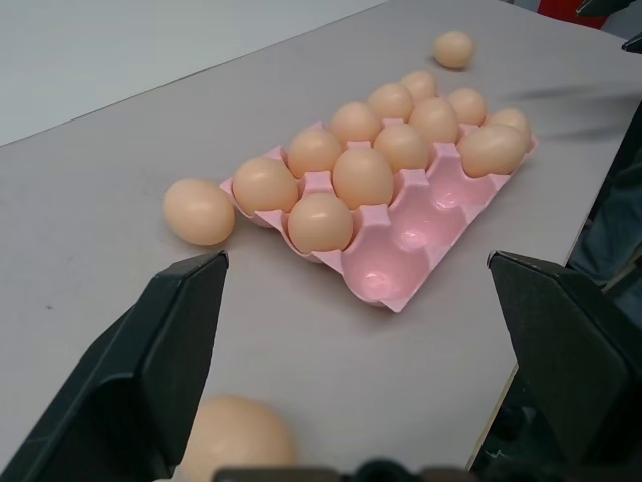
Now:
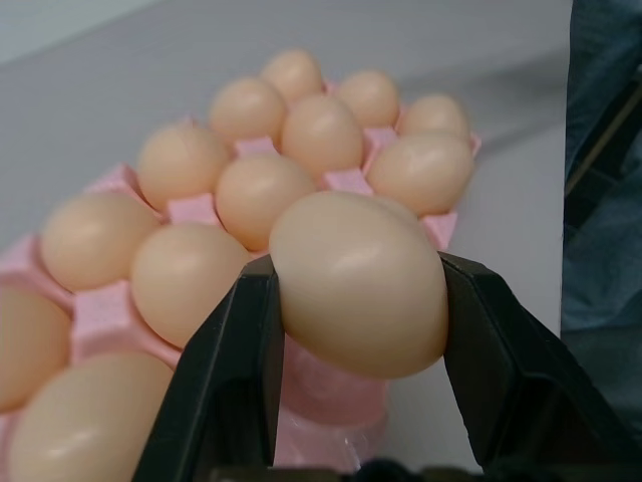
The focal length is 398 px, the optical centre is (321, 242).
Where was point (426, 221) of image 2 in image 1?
[489, 175]
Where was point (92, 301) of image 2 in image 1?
[314, 177]
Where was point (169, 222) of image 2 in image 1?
[346, 152]
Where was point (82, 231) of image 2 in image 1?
[314, 144]
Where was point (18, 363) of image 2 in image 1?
[286, 192]
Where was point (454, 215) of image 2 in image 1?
[507, 176]
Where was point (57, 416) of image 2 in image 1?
[314, 205]
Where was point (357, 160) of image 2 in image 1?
[454, 139]
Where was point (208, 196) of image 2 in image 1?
[368, 142]
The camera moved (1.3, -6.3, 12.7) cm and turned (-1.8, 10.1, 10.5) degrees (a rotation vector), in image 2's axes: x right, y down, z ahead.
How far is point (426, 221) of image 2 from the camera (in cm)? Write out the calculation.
Match in image 1: (489, 175)
Lens distortion: small
Without the rotation = (489, 175) rotated by (1.8, -10.1, -10.5) degrees = (397, 144)
Disparity in y = 144 - 221 = -77 px
Pixels from centre = 144 - 242 = -98 px
Depth = (focal length * move down - pixels from centre * move ahead) / disparity = (398 * (-6.3) - (-98) * 12.7) / (-77) = (-2507.4 - (-1244.6)) / (-77) = -1262.8 / (-77) = 16.4 cm
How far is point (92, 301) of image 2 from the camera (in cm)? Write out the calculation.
Match in image 1: (314, 177)
Lens distortion: small
Without the rotation = (314, 177) rotated by (1.8, -10.1, -10.5) degrees = (230, 172)
Disparity in x = 230 - 92 = 138 px
Pixels from centre = 230 - 321 = -91 px
Depth = (focal length * move right - pixels from centre * move ahead) / disparity = (398 * 1.3 - (-91) * 12.7) / 138 = (517.4 - (-1155.7)) / 138 = 1673.1 / 138 = 12.1 cm
